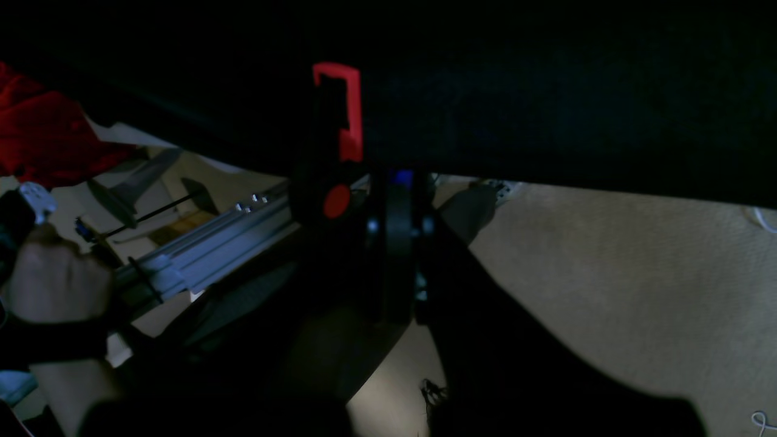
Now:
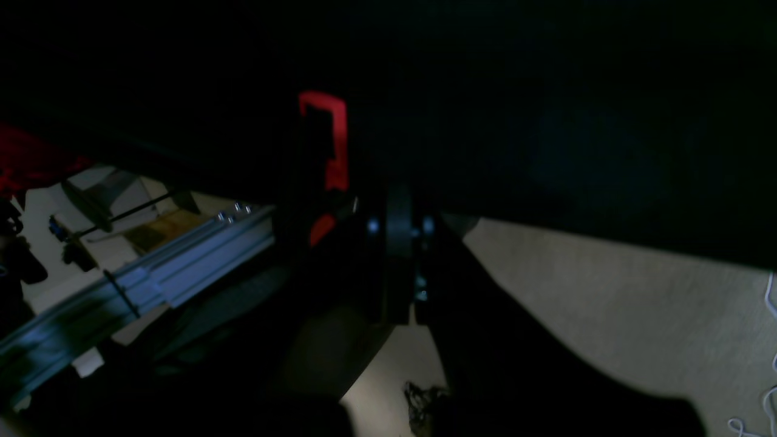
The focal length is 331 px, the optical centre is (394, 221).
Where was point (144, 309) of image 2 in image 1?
[166, 295]
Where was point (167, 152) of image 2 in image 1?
[186, 113]
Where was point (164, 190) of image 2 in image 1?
[184, 192]
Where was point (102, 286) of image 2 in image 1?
[127, 271]
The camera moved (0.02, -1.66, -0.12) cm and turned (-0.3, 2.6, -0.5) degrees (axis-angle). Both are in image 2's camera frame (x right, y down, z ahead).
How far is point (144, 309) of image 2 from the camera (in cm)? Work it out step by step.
Same point in image 1: (166, 295)
Lens distortion: small
Without the rotation = (166, 295) rotated by (0.3, -2.6, 0.5) degrees = (143, 293)
Disparity in y = 293 - 309 = -16 px
Pixels from centre = 293 - 221 = 72 px
Depth = (focal length · move down - pixels from centre · move ahead) / disparity = (331 · (-1.66) - 72 · (-0.12)) / (-16) = (-549.46 - (-8.64)) / (-16) = -540.82 / (-16) = 33.8 cm
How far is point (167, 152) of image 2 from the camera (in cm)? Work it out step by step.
Same point in image 1: (186, 113)
Lens distortion: small
Without the rotation = (186, 113) rotated by (0.3, -2.6, 0.5) degrees = (165, 106)
Disparity in y = 106 - 152 = -46 px
Pixels from centre = 106 - 221 = -115 px
Depth = (focal length · move down - pixels from centre · move ahead) / disparity = (331 · (-1.66) - (-115) · (-0.12)) / (-46) = (-549.46 - 13.8) / (-46) = -563.26 / (-46) = 12.2 cm
